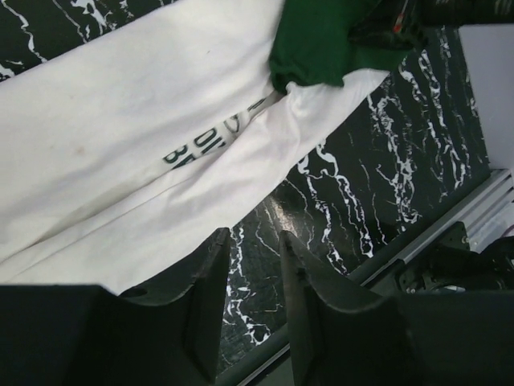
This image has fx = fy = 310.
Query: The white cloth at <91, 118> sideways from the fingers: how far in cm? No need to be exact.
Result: left 16 centimetres
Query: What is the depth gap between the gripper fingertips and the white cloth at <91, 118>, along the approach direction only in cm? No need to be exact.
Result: 17 centimetres
